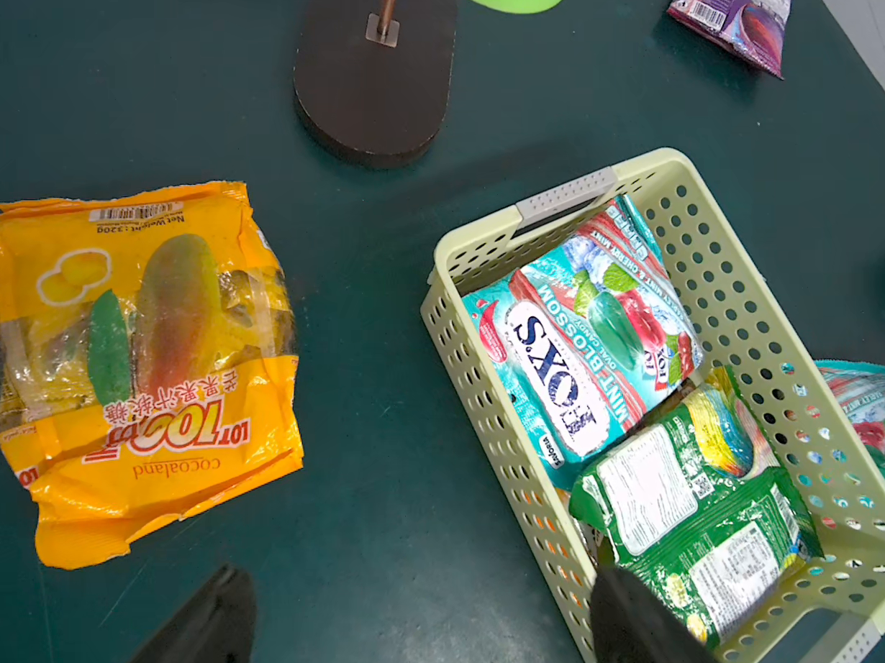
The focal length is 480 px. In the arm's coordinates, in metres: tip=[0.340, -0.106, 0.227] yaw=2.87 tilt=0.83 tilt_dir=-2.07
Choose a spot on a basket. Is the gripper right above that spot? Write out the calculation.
Basket: at (865, 579)
Going straight down, the gripper lands at: (338, 532)
Offset right in the picture ≈ 0.314 m
Offset up in the picture ≈ -0.027 m
Picture right, in the arm's axes = (cos(yaw), sin(yaw)) = (cos(2.87), sin(2.87)) = (-0.963, 0.268)
Picture up, in the arm's axes = (-sin(yaw), cos(yaw)) = (-0.268, -0.963)
Move = offset right · picture right + offset up · picture up = 0.314 · (-0.963, 0.268) + (-0.027) · (-0.268, -0.963) = (-0.295, 0.110) m
New position = tip + move = (0.340, -0.106) + (-0.295, 0.110) = (0.045, 0.004) m
Length of the move = √((-0.295)² + 0.110²) = 0.315 m
Lined up (within 0.02 m)? 0.315 ≥ 0.02, so no
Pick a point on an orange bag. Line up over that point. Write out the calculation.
Orange bag: at (141, 310)
Going straight down, the gripper lands at: (338, 532)
Offset right in the picture ≈ -0.111 m
Offset up in the picture ≈ 0.103 m
Picture right, in the arm's axes = (cos(yaw), sin(yaw)) = (cos(2.87), sin(2.87)) = (-0.963, 0.268)
Picture up, in the arm's axes = (-sin(yaw), cos(yaw)) = (-0.268, -0.963)
Move = offset right · picture right + offset up · picture up = -0.111 · (-0.963, 0.268) + 0.103 · (-0.268, -0.963) = (0.079, -0.129) m
New position = tip + move = (0.340, -0.106) + (0.079, -0.129) = (0.419, -0.235) m
Length of the move = √(0.079² + (-0.129)²) = 0.151 m
Already lined up (within 0.02 m)? 0.151 ≥ 0.02, so no
